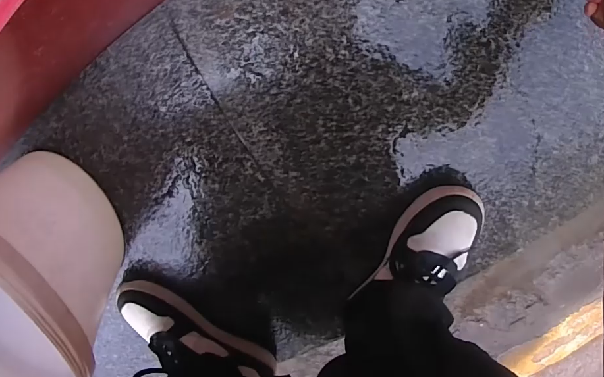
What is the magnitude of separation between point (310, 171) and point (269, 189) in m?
0.05

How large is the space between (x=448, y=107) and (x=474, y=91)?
0.03 meters

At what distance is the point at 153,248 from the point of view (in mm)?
517

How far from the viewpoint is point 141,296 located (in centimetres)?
51.5

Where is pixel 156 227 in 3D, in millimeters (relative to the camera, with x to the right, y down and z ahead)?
(-192, 53, 499)

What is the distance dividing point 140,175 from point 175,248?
10.7 cm

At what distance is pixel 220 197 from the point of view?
475mm

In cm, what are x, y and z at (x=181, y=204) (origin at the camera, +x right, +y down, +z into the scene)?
(-14.9, 2.2, 48.1)

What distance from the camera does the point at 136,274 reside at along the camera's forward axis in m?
0.55

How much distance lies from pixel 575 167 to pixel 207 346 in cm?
55.2

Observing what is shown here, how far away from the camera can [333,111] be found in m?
0.42

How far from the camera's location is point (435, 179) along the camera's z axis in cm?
45.8

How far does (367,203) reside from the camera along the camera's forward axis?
0.47m

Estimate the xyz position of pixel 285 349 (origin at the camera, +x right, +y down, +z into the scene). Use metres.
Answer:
(-0.039, 0.253, 0.609)

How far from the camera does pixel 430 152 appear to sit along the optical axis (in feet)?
1.45

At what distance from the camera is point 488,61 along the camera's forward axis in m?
0.38
